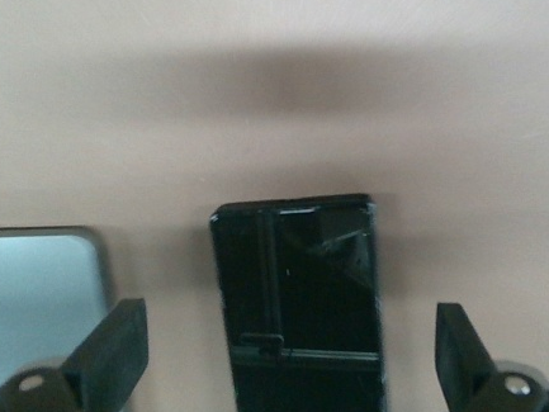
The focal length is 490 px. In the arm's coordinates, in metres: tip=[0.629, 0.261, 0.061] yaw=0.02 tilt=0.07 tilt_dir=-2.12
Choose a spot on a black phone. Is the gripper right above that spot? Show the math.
Black phone: pixel (296, 260)
Going straight down, the gripper lands at: (307, 250)
Gap right in the image: about -0.005 m
Gap up in the image: about -0.005 m
Image right, in the arm's axes = (cos(yaw), sin(yaw)) = (cos(0.02), sin(0.02)) = (1.000, 0.020)
Image up, in the arm's axes = (-sin(yaw), cos(yaw)) = (-0.020, 1.000)
Move = gap right * image right + gap up * image up = -0.005 * (1.000, 0.020) + (-0.005) * (-0.020, 1.000) = (-0.005, -0.005) m
New position = tip + move = (0.629, 0.261) + (-0.005, -0.005) = (0.624, 0.256) m
Length of the move = sqrt((-0.005)^2 + (-0.005)^2) = 0.007 m
Lined up (within 0.02 m)? 0.007 < 0.02, so yes
